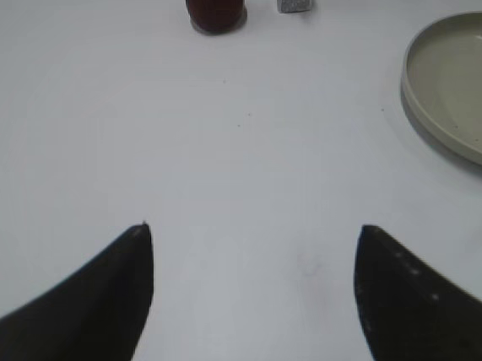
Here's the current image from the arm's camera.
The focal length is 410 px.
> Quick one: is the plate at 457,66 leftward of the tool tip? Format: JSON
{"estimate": false}
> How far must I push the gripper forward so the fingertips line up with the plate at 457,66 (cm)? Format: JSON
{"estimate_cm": 32.8}
